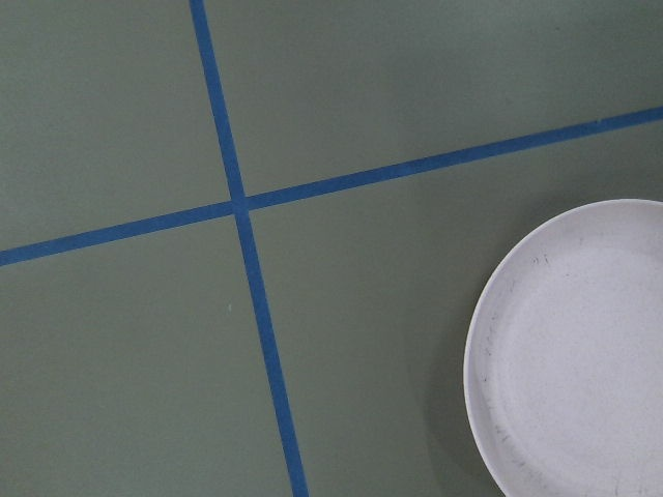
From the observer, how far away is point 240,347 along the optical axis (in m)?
0.328

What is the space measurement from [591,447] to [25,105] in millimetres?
454

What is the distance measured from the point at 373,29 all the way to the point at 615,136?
195mm

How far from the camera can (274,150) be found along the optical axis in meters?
0.342

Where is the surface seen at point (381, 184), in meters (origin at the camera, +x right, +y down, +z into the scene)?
(0.035, -0.047, 0.343)

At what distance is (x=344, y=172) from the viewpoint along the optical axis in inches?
13.48

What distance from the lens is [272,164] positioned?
341 millimetres

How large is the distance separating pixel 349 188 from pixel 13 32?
10.50 inches

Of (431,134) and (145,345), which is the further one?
(431,134)

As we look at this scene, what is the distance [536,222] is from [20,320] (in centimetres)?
36.4

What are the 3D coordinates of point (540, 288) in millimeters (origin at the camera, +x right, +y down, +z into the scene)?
(143, 25, 332)

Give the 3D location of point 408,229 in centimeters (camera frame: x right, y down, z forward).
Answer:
(5.4, -1.6, 34.0)

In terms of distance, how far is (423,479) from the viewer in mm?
323

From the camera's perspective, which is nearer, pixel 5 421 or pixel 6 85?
pixel 5 421

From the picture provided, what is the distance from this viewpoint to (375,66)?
351 mm

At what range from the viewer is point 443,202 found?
0.343 m

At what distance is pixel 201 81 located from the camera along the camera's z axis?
13.60 inches

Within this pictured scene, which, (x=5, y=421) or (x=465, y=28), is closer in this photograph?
(x=5, y=421)

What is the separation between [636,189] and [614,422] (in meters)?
0.166

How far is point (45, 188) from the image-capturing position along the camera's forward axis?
333 mm

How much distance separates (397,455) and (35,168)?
0.318 m
